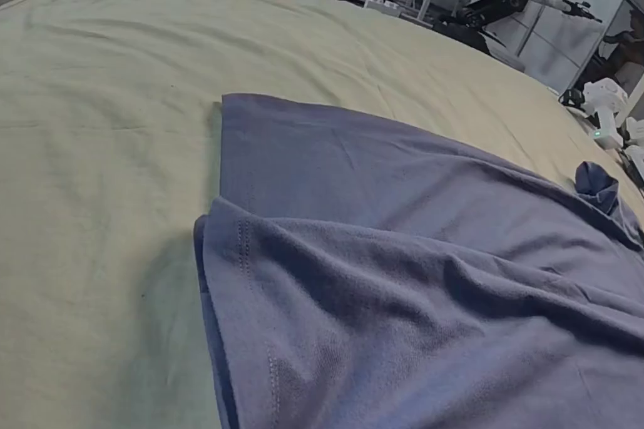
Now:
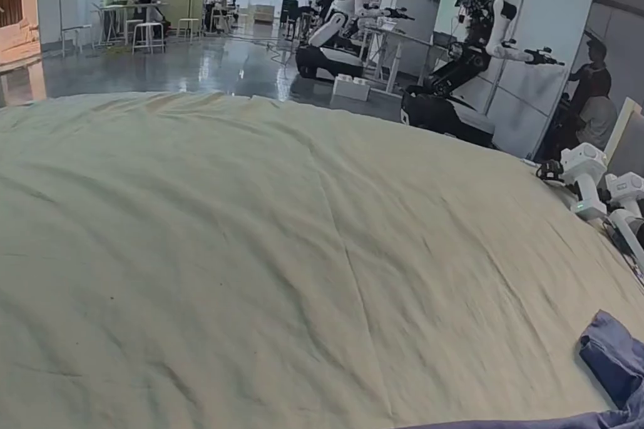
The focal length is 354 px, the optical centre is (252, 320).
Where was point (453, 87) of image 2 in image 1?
[486, 22]
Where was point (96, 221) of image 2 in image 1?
[154, 48]
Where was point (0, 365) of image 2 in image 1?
[64, 131]
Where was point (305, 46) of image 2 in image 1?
out of view
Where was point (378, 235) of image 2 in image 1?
[410, 88]
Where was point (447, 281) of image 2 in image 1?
[471, 130]
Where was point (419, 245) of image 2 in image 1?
[445, 103]
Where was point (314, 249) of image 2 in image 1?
[354, 83]
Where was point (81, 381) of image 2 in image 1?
[148, 135]
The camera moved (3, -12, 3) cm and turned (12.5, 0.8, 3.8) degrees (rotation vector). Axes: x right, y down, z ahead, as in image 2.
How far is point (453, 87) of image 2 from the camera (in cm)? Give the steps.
In image 1: (486, 22)
Lens distortion: too large to triangulate
Depth ≈ 190.1 cm
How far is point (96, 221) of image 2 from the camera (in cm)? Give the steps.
In image 1: (154, 48)
Lens distortion: too large to triangulate
Depth ≈ 34.3 cm
